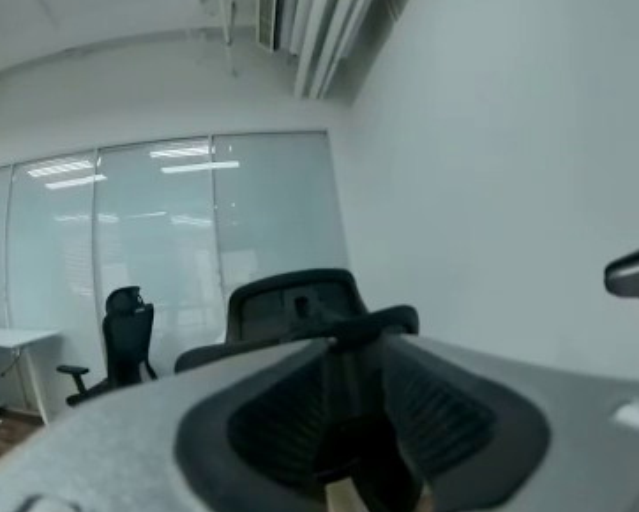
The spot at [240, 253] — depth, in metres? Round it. 2.16 m or so.
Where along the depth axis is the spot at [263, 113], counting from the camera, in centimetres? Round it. About 221 cm.
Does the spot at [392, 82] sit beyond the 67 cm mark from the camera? Yes.
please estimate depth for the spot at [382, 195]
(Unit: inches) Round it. It's about 80 in away.
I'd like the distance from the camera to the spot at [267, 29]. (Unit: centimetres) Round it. It's 152 cm away.
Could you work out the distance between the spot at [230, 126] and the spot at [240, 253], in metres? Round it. Approximately 1.14 m.
